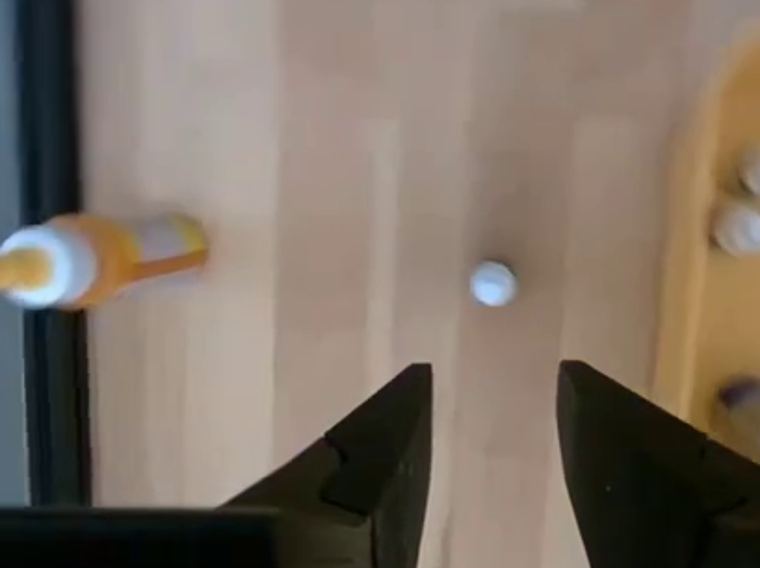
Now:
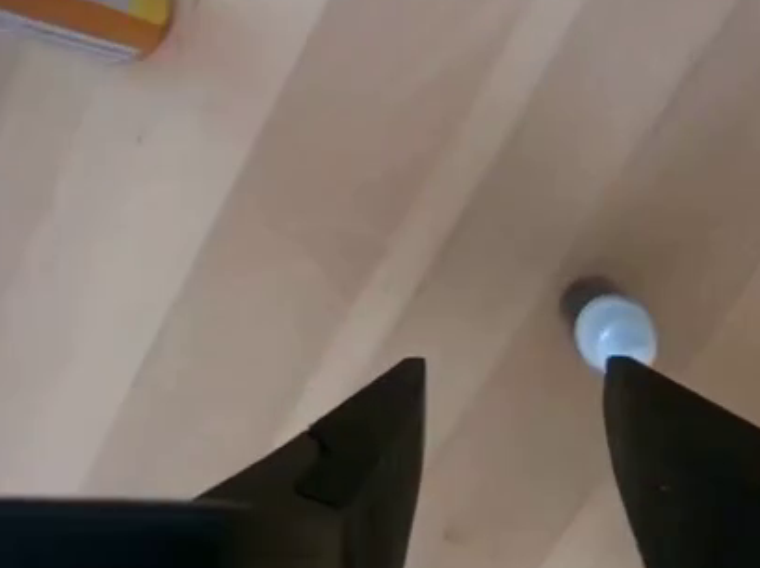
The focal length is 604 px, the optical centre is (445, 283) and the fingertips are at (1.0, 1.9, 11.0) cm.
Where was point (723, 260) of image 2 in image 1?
[553, 211]
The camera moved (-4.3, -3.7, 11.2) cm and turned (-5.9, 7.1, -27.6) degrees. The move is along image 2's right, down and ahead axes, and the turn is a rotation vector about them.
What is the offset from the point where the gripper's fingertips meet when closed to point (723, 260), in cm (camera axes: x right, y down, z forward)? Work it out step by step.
In image 1: (553, 211)
Lens distortion: small
With the camera's turn undone = (553, 211) rotated by (5.9, -7.1, 27.6) degrees = (516, 192)
Disparity in x = 516 - 723 = -207 px
Pixels from centre = 516 - 445 = 71 px
Depth = (focal length · move right - pixels from centre · move ahead) / disparity = (604 · (-4.3) - 71 · 11.2) / (-207) = (-2597.2 - 795.2) / (-207) = -3392.4 / (-207) = 16.4 cm
Right of the camera = (x - centre x) · depth / focal length = (723 - 445) · 16.4 / 604 = 7.5 cm
Down from the camera = (y - centre y) · depth / focal length = (260 - 283) · 16.4 / 604 = -0.6 cm
Offset = (right, down, depth) - fingertips = (7.5, -0.6, 16.4) - (1.0, 1.9, 11.0) = (6.5, -2.5, 5.4) cm
Is that point where the fingertips would close? no
